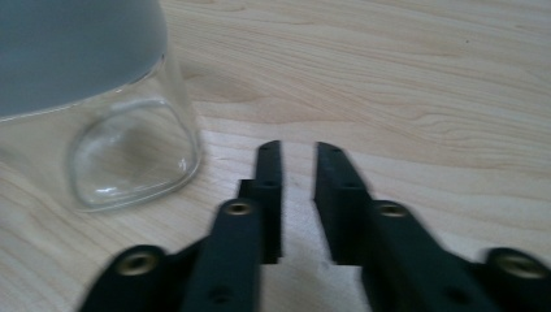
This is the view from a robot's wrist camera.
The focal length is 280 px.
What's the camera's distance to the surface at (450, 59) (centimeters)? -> 21.0 cm, roughly.
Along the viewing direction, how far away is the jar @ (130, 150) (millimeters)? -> I'd say 164 mm.
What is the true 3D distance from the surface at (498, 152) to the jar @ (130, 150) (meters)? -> I get 0.211 m.
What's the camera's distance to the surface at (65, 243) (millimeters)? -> Close to 132 mm.
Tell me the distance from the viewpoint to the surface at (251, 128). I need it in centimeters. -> Approximately 17.2 cm.
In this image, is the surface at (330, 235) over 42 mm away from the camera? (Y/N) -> Y
